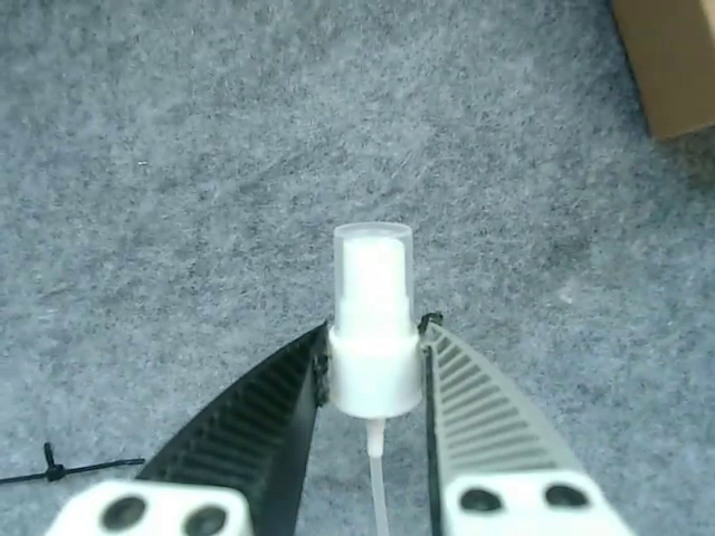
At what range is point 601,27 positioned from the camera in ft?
0.502

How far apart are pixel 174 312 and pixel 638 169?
6.25 inches

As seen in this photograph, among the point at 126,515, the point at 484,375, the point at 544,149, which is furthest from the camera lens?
the point at 544,149

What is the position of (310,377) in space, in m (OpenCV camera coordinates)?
(-0.011, 0.025, 0.113)

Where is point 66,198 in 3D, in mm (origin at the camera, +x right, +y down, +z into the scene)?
(-101, -24, 176)

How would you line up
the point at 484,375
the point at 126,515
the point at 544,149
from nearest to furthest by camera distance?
the point at 126,515
the point at 484,375
the point at 544,149

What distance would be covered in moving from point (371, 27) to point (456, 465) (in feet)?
0.437

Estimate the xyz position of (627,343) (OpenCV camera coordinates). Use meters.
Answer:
(0.087, 0.025, 0.163)

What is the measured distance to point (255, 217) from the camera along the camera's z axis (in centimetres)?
17.0

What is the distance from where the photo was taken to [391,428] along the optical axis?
0.174 m

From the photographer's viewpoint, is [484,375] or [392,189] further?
[392,189]

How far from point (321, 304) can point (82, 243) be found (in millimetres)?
87

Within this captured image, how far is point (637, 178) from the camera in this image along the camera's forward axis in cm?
15.7

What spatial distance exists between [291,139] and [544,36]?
8.5 cm

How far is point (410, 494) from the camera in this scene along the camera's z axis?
176 millimetres

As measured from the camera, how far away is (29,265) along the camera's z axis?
0.180 meters

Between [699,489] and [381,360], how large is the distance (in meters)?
0.128

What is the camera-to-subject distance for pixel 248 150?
16.8cm

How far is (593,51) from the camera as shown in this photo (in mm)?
154

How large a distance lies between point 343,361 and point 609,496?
0.113 metres

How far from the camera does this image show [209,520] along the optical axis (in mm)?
72

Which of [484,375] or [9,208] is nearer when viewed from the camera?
[484,375]
